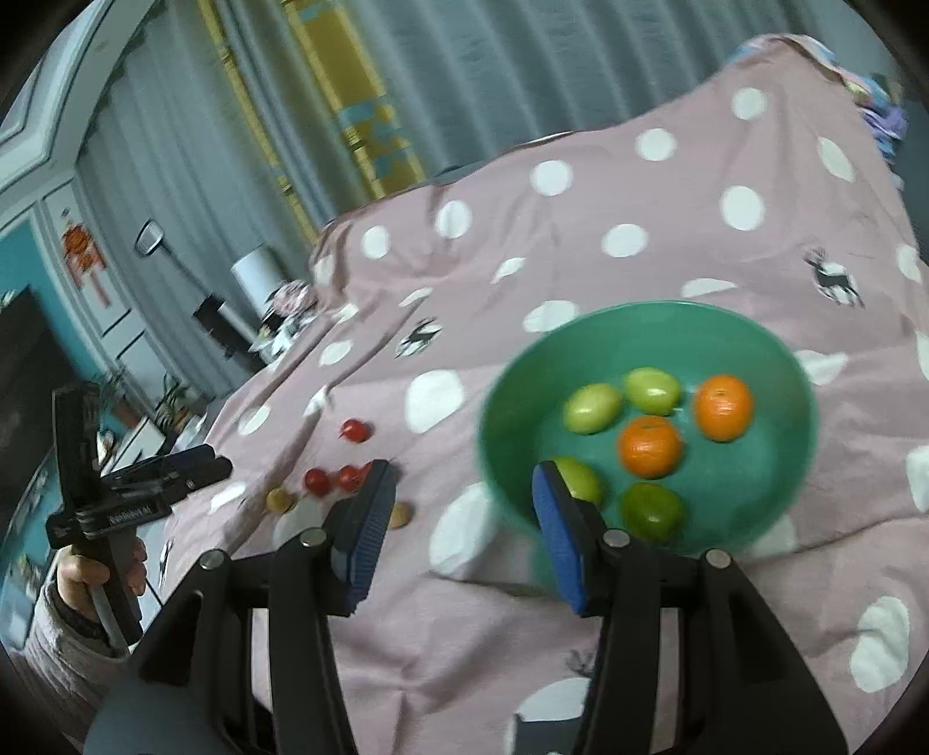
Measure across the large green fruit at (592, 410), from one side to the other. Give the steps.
Physical span ≈ 3.6 cm
Edge pixels: (589, 384), (596, 432)
Span in the image = √((596 − 589)² + (432 − 384)²) = 49 px
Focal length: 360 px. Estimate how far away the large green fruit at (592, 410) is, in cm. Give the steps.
Depth = focal length × physical span ÷ span in the image = 360 × 3.6 ÷ 49 = 26.4 cm
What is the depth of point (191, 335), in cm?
173.2
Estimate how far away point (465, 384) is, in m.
0.355
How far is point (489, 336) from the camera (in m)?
0.447
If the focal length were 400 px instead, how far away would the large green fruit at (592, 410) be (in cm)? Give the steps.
Depth = focal length × physical span ÷ span in the image = 400 × 3.6 ÷ 49 = 29.4 cm
